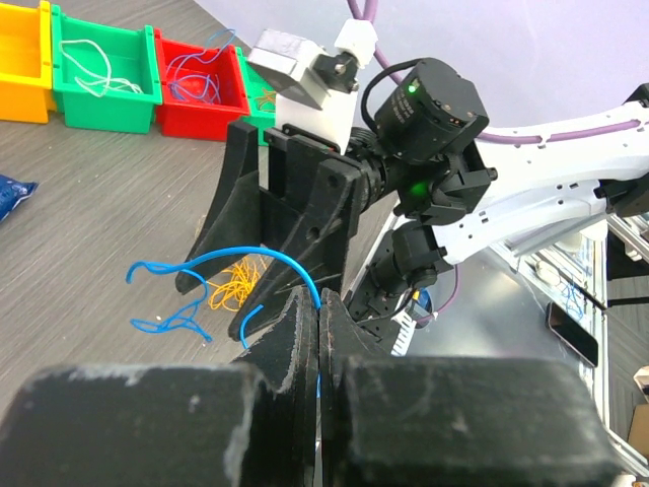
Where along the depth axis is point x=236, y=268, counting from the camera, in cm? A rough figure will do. approx. 54 cm
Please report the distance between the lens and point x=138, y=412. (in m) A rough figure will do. approx. 0.03 m
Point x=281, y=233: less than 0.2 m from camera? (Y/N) N
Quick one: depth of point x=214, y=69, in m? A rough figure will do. approx. 0.66 m
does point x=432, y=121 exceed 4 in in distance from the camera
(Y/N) Y
